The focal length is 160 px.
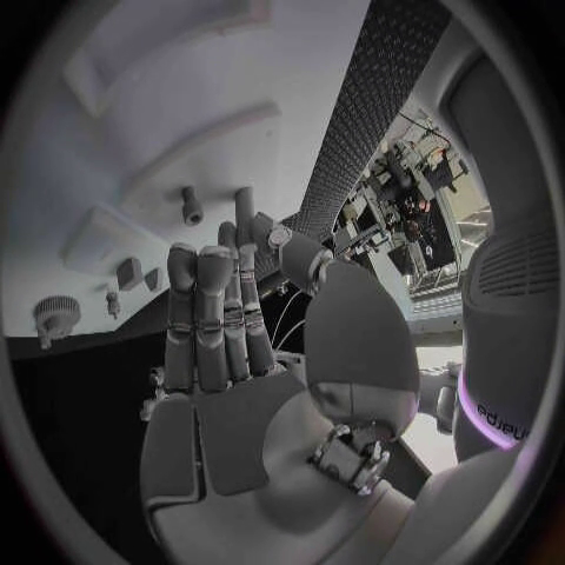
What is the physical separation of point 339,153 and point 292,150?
0.264 feet

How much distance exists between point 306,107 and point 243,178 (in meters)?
0.066

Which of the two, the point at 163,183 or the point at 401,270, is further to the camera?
the point at 401,270

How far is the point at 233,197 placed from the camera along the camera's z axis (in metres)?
0.129

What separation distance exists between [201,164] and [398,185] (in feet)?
8.139

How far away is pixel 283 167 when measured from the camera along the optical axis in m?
0.133

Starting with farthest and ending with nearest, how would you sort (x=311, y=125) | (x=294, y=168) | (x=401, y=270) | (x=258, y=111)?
(x=401, y=270)
(x=294, y=168)
(x=311, y=125)
(x=258, y=111)

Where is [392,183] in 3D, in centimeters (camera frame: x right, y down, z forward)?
(160.4, -111.6, 170.8)

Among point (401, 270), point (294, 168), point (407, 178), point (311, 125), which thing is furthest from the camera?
point (401, 270)

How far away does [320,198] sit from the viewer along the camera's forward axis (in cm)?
24.9

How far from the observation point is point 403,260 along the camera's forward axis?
2350 millimetres

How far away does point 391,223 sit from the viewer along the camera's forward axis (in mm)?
2049

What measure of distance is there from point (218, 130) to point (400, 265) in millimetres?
3252

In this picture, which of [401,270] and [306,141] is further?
[401,270]

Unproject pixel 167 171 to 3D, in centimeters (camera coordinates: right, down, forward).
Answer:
(-6.7, -5.3, 7.1)

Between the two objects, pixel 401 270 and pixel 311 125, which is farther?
pixel 401 270

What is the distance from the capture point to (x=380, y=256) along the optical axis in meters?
2.819

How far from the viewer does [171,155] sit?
0.218 ft

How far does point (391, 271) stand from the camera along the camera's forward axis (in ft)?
8.934

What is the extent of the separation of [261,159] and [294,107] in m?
0.041

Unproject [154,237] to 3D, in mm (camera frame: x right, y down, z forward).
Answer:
(-106, -31, 108)

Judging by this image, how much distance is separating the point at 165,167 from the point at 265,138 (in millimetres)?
68

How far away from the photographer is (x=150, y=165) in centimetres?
6.2
